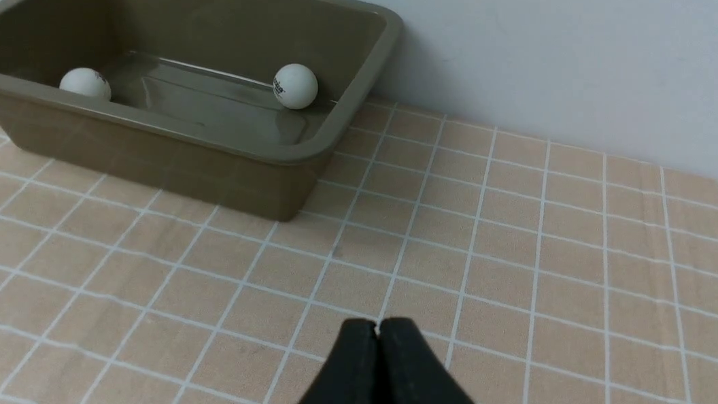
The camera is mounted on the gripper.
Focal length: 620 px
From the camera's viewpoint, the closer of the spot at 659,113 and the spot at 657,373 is the spot at 657,373.
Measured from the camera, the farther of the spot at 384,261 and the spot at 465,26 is the spot at 465,26.
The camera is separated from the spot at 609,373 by 38 cm.
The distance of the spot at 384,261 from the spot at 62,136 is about 25 cm.
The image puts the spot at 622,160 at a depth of 54 cm.
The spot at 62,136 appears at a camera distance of 45 cm.
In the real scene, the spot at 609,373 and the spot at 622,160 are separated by 23 cm, point to point.
